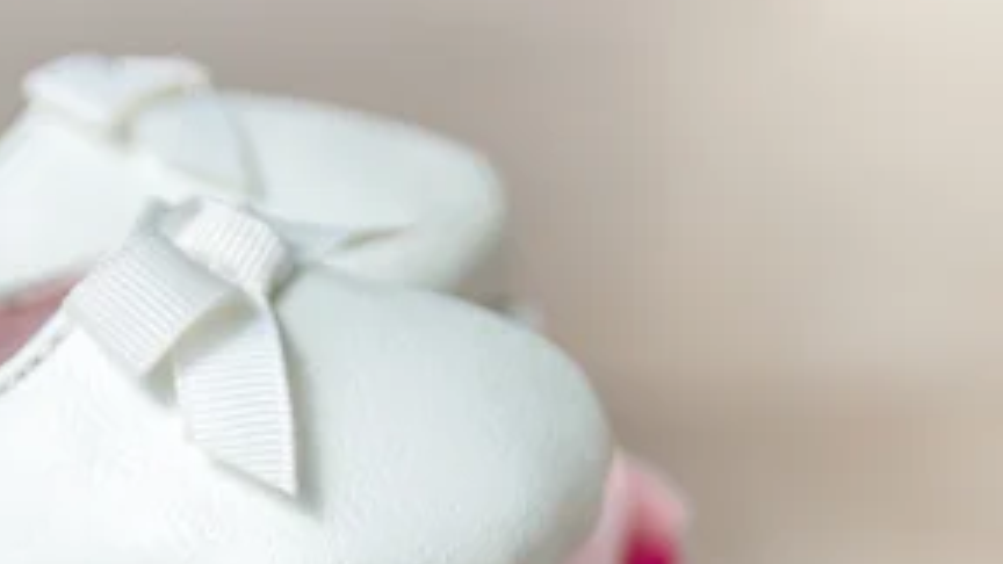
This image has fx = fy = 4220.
**Question:** How far away does the shoe bow @ (203, 329) sit from the point where this was shot, in millimeters?
**Answer:** 308 millimetres

